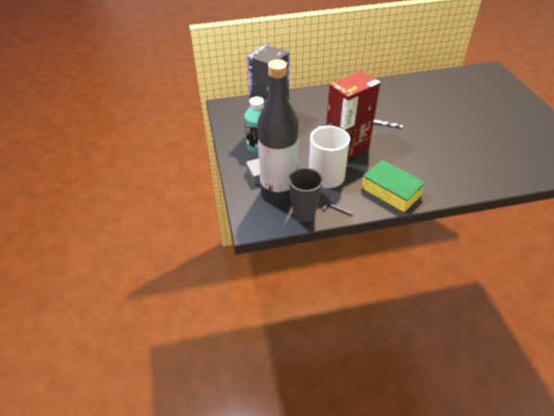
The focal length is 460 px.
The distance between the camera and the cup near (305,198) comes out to 856 millimetres.
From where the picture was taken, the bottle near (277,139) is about 822 millimetres away.
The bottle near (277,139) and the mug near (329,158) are 148 millimetres apart.
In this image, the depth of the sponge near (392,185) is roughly 932 millimetres.
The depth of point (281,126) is 808 millimetres.
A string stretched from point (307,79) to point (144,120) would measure 1410 millimetres.
